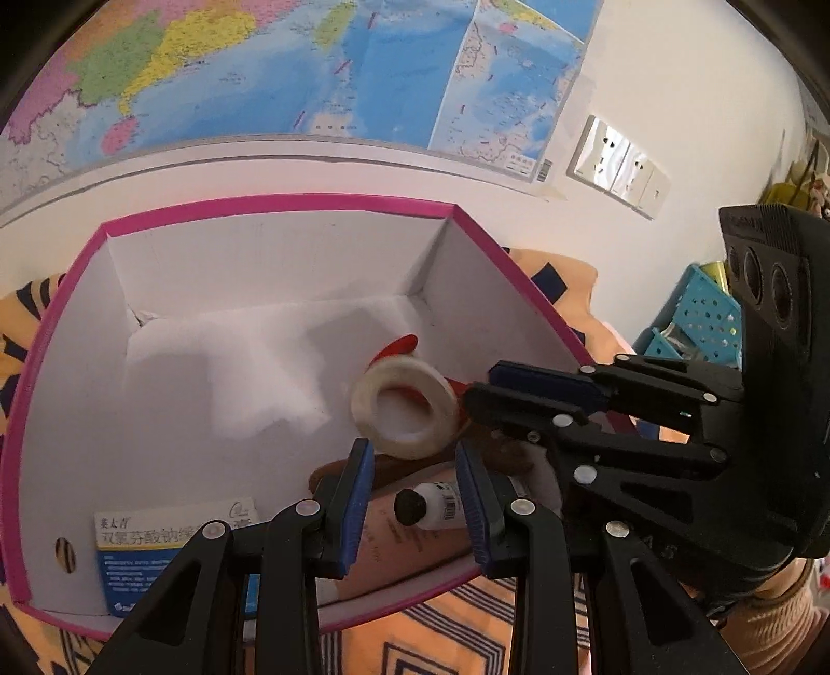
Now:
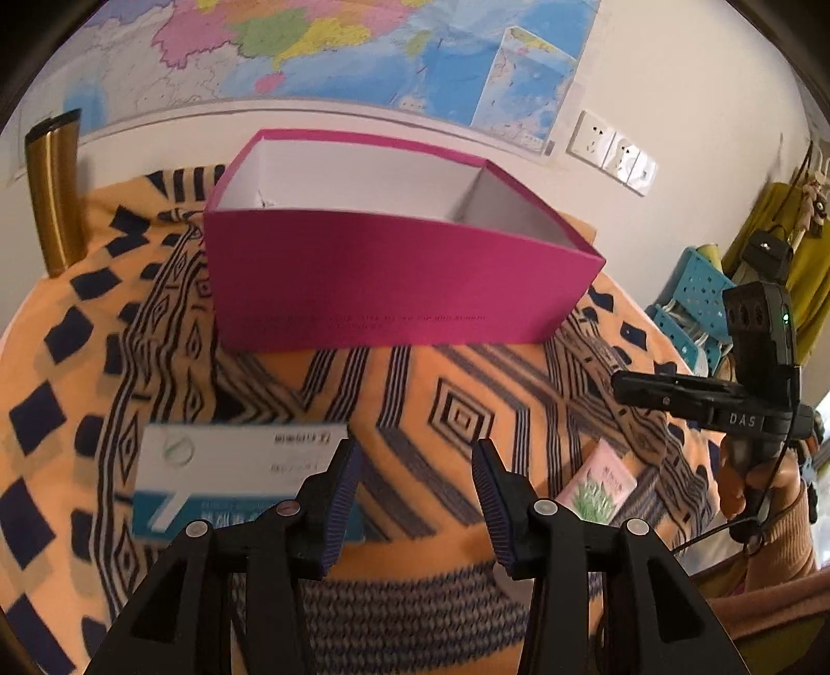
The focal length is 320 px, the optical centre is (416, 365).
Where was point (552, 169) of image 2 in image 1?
[546, 198]
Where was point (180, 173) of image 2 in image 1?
[46, 284]
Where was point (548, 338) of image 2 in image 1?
hidden
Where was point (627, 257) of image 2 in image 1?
[627, 289]
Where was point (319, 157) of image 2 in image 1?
[190, 246]
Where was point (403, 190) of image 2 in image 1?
[327, 270]
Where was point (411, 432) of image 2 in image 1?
out of view
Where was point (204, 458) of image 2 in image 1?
out of view
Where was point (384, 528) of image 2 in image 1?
out of view
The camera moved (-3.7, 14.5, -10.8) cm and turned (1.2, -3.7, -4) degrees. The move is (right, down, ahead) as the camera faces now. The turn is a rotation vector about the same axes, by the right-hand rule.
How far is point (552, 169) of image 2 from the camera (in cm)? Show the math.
Match in image 1: (546, 198)
Lens distortion: too large to triangulate
Depth ≈ 41.7 cm
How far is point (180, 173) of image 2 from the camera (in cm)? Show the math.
Match in image 1: (46, 284)
Lens distortion: too large to triangulate
Depth ≈ 26.0 cm
